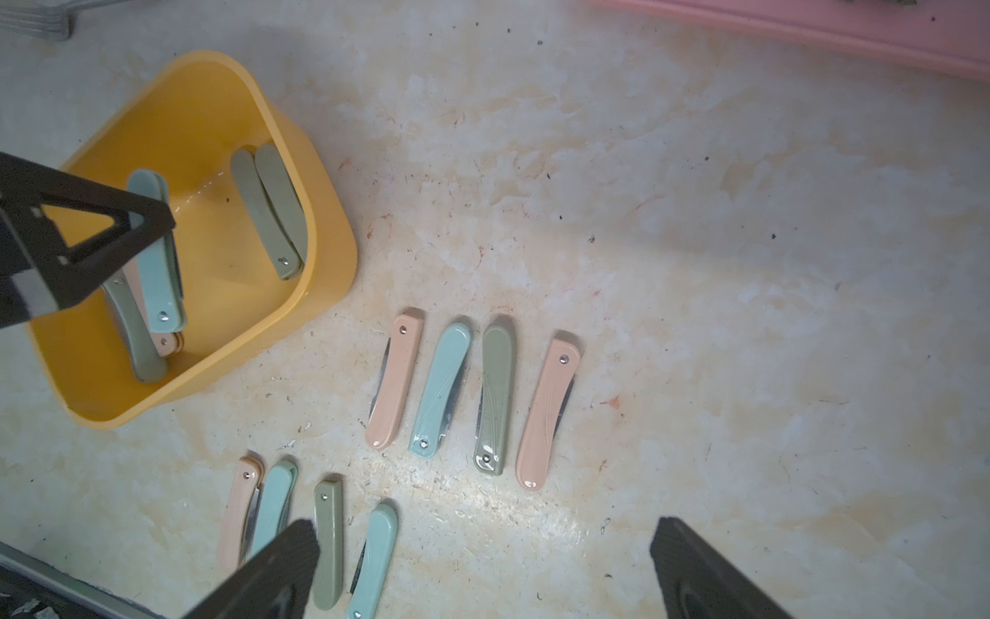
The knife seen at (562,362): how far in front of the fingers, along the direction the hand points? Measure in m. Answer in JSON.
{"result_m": 0.137}
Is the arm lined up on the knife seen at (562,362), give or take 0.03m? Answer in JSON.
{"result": false}
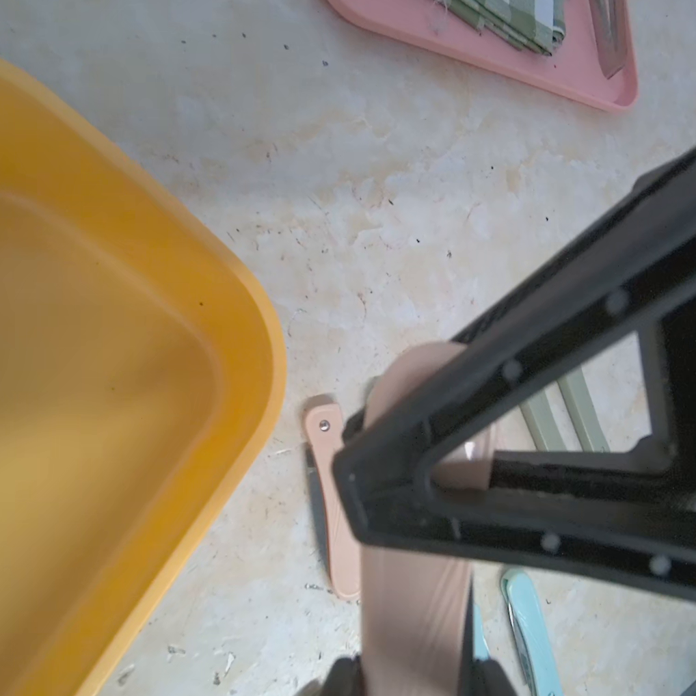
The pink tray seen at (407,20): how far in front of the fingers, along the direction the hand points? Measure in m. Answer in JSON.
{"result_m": 0.316}
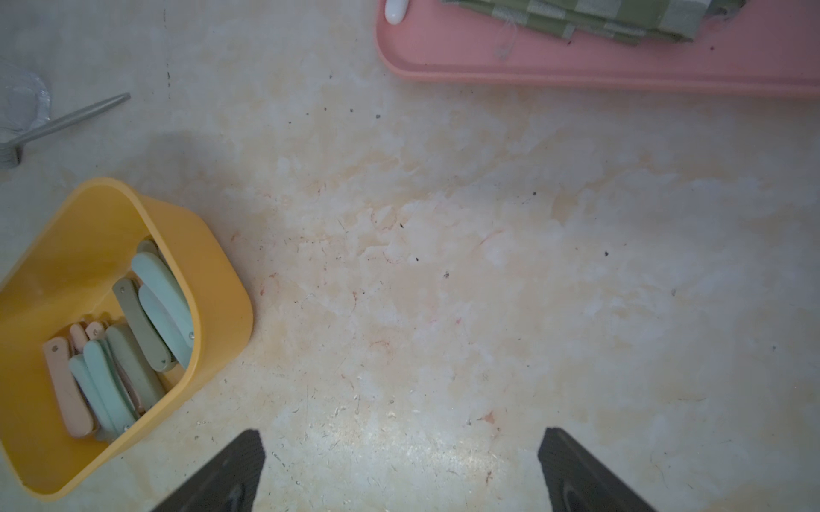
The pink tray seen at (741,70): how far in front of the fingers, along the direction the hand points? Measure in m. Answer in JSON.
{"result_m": 0.137}
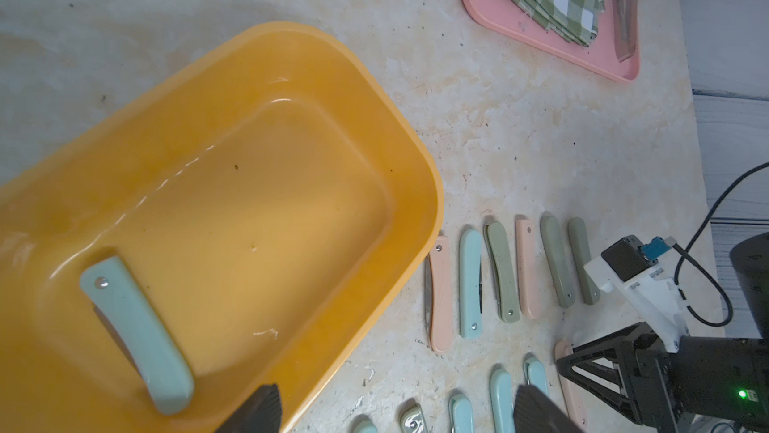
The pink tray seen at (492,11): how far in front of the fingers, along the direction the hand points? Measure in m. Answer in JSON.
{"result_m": 0.336}
